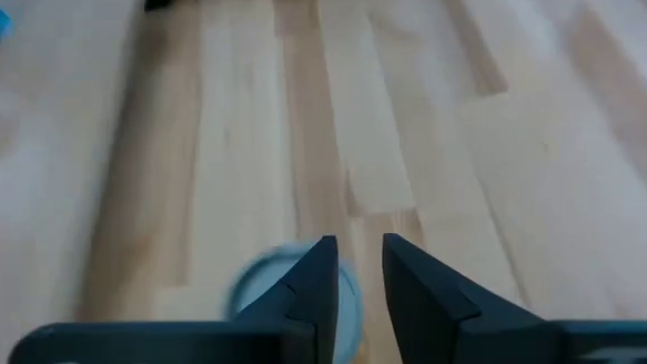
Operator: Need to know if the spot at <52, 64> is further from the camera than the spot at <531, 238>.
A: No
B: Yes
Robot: B: Yes
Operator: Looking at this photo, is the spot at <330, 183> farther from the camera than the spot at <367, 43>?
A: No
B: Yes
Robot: A: No
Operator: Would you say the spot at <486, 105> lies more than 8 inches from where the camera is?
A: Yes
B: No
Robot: A: Yes
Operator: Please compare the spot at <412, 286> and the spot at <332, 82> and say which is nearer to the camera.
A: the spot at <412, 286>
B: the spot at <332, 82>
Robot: A: the spot at <412, 286>
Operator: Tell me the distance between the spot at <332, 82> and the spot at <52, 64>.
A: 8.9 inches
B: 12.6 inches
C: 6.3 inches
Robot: A: 8.9 inches
